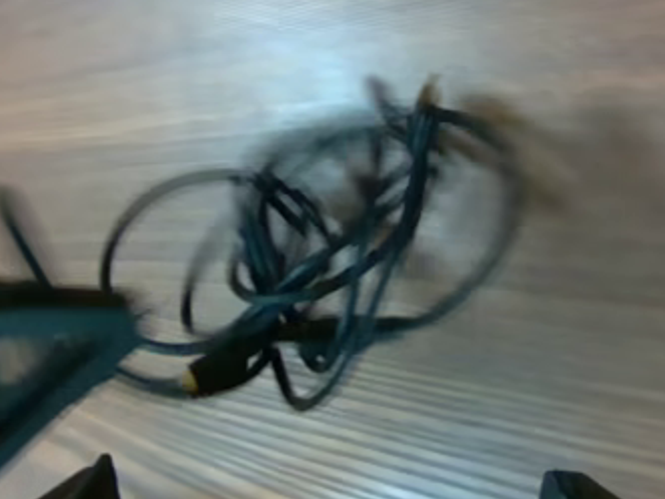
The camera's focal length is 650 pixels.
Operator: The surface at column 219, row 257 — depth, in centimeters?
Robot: Somewhere near 40.7 centimeters.
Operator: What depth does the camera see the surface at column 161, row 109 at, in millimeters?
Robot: Roughly 426 millimeters.
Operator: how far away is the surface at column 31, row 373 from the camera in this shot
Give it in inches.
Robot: 8.1 inches from the camera.
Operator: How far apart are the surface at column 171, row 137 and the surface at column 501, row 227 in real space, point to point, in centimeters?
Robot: That's roughly 22.9 centimeters.
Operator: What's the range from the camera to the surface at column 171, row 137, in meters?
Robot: 0.422 meters from the camera.
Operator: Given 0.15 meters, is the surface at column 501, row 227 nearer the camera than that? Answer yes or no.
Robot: no
